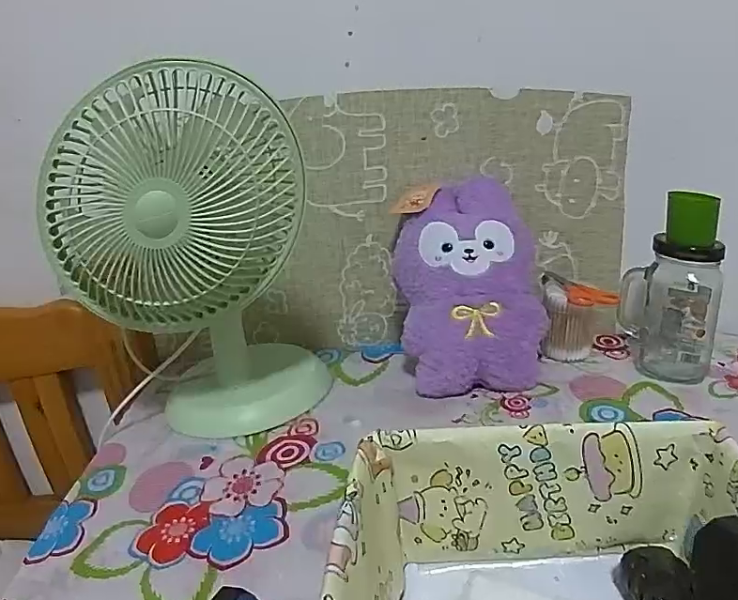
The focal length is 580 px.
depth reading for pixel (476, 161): 60.4 centimeters
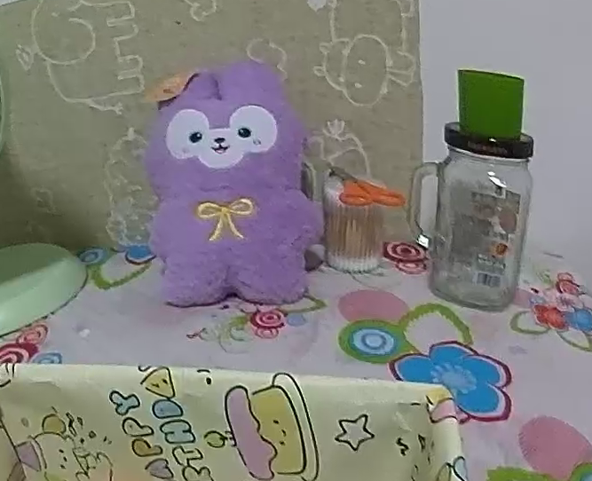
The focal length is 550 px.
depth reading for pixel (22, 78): 50.2 centimeters
